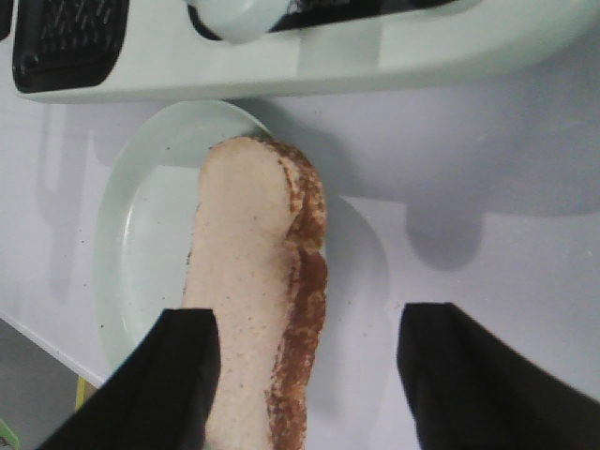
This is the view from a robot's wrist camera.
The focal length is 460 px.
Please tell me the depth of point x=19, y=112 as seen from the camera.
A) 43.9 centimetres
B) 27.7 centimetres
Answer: A
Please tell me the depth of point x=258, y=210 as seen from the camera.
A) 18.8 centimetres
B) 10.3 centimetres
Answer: A
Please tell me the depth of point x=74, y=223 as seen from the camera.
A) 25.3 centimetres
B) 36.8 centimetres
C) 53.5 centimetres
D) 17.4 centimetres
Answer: B
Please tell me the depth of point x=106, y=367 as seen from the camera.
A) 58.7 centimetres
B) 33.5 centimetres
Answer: B
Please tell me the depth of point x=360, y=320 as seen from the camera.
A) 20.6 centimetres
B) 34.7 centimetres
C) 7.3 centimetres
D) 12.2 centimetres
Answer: A
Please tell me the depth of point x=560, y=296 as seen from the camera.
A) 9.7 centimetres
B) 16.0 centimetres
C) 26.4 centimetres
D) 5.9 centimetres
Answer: B
